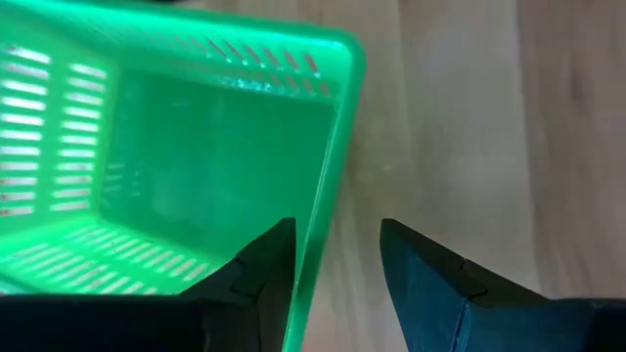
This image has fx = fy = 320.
[request] How far left or right should I steer the arm to line up with the green basket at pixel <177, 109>?
[reply] Left by 81 mm.
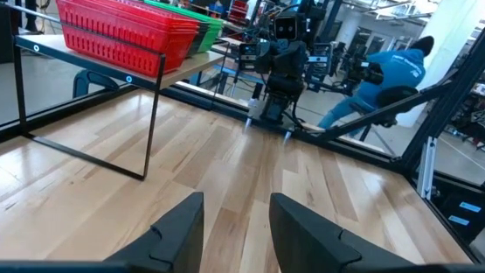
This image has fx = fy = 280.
[request] How far left or right should I steer the arm to line up with the red basket at pixel <94, 14>?
[reply] Left by 149 mm.
